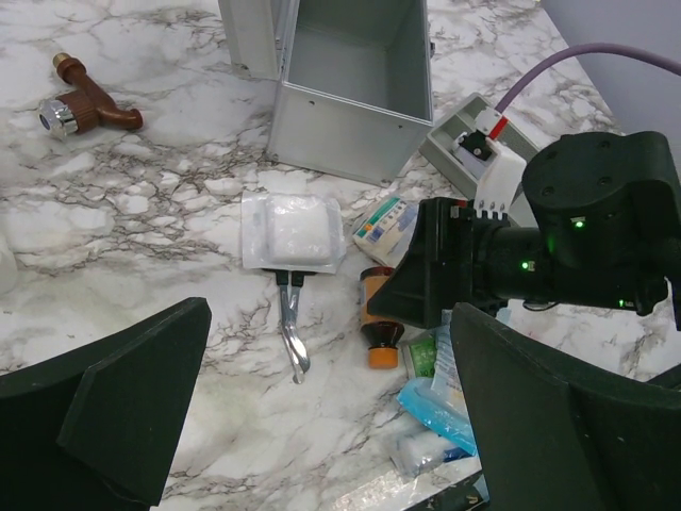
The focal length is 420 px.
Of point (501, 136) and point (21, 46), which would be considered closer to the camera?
point (21, 46)

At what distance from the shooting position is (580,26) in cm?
80.6

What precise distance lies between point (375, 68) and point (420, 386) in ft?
1.48

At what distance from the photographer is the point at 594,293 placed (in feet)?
0.88

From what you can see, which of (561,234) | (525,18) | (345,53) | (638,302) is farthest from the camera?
(525,18)

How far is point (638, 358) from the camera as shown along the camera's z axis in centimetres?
54.5

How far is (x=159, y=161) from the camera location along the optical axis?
0.45m

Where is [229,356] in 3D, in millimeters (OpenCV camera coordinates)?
(-107, 90, 390)

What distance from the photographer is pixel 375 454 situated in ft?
1.30

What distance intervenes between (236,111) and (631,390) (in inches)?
20.06

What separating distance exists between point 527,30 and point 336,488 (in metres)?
0.84

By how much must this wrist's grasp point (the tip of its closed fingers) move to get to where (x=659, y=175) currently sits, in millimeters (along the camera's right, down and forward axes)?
(159, -60, 49)

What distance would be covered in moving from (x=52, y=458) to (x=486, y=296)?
30.5 centimetres

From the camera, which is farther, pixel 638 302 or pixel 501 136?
pixel 501 136

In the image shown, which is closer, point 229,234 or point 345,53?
point 229,234

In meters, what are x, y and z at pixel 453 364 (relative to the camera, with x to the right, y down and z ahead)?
(0.110, 0.103, 0.414)

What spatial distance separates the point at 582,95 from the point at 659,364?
48.5 centimetres

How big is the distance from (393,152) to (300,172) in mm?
112

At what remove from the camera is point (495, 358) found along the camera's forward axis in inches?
4.06

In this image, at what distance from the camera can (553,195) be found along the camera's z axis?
0.739 ft

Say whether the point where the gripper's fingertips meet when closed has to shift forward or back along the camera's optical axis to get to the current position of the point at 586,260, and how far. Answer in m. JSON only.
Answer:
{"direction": "forward", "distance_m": 0.092}

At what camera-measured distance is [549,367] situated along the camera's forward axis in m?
0.09

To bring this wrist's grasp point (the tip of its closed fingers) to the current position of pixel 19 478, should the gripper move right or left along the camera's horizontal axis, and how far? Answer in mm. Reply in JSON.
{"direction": "left", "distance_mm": 45}

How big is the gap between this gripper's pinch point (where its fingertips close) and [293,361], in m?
0.27

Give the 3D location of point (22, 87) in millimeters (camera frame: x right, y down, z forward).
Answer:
(-336, -181, 432)

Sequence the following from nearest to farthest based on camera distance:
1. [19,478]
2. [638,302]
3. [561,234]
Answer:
1. [19,478]
2. [561,234]
3. [638,302]

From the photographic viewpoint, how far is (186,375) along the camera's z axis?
0.424 feet
